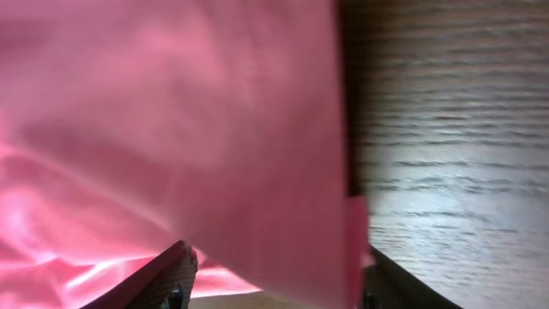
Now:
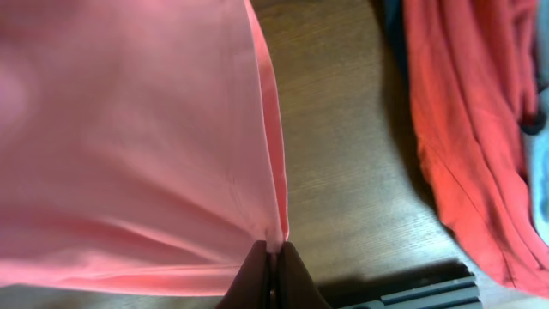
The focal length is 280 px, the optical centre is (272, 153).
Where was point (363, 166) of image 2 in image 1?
out of view
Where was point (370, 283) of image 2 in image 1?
out of view
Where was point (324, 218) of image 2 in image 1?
out of view
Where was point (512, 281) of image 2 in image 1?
out of view
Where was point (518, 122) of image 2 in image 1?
out of view
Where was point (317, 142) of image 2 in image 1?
out of view
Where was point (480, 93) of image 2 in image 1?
out of view
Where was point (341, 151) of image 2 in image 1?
out of view
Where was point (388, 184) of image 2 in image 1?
out of view
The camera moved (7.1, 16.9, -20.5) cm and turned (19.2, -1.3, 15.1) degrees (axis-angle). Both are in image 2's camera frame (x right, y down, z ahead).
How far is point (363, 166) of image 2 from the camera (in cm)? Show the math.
Match in image 1: out of view, so can't triangulate
Estimated depth ≈ 30.2 cm
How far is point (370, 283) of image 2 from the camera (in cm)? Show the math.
Match in image 1: out of view, so can't triangulate
Estimated depth ≈ 32.9 cm
